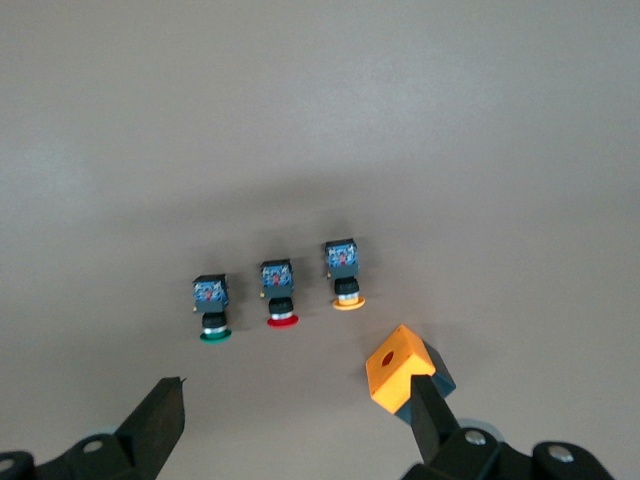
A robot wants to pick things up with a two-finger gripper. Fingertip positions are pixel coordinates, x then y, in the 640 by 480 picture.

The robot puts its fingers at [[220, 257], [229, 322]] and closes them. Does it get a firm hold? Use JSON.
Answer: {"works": false, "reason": "blocked"}

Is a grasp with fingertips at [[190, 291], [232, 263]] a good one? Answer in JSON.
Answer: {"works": false, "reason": "slips"}

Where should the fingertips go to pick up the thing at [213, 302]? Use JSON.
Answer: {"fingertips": [[191, 291], [236, 290]]}

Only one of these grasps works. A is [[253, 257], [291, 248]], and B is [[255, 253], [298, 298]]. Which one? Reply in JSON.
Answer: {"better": "B", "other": "slips"}

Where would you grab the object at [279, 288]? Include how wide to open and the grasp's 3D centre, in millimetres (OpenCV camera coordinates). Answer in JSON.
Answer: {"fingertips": [[256, 278], [302, 273]], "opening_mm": 56, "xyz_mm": [-52, 42, 470]}

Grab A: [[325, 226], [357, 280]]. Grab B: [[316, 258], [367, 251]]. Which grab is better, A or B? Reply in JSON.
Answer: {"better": "B", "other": "blocked"}

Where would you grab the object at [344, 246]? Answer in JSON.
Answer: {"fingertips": [[317, 258], [365, 257]]}

